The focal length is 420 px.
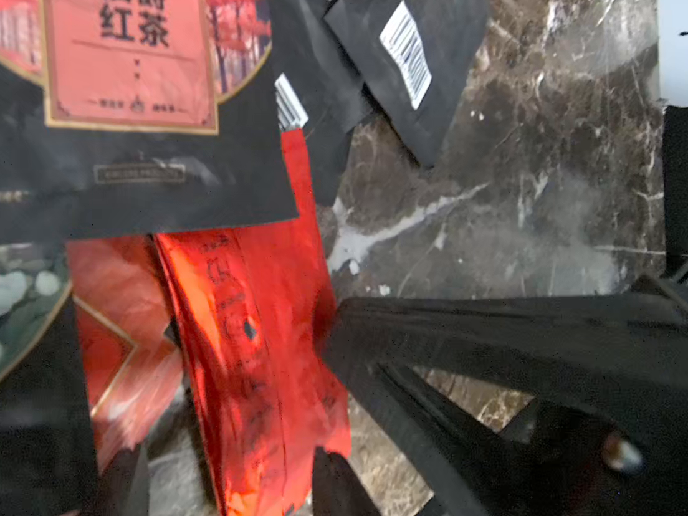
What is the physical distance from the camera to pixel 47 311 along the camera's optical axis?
0.243ft

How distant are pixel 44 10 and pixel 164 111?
0.092 feet

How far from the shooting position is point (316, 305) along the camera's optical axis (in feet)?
0.404

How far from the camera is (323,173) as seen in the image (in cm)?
14.2

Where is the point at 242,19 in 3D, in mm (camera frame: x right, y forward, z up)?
(-26, 102, 57)

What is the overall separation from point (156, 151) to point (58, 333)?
0.136 feet

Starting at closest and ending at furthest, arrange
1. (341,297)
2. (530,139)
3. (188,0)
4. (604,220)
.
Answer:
(188,0), (341,297), (530,139), (604,220)

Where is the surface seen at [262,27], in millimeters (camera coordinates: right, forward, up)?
(-22, 107, 58)

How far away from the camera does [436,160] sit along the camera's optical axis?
7.56 inches

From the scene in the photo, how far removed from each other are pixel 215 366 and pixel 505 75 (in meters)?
0.208

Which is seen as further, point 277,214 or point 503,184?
point 503,184

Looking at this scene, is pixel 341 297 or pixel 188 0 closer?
pixel 188 0

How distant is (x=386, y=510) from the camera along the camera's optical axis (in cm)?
17.8

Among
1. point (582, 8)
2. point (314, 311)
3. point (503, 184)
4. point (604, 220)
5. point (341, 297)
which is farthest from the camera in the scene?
point (604, 220)

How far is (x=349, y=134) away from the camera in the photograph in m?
0.150

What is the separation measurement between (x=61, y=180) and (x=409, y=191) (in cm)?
13.5

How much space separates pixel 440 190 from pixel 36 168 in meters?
0.162

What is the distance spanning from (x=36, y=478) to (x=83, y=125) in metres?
0.068

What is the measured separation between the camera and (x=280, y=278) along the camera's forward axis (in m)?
0.113

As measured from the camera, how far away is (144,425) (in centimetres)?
9.8

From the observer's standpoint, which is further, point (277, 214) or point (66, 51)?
point (277, 214)

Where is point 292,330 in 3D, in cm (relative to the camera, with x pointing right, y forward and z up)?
(-1.5, 11.6, -1.8)

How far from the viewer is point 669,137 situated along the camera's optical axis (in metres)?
0.525
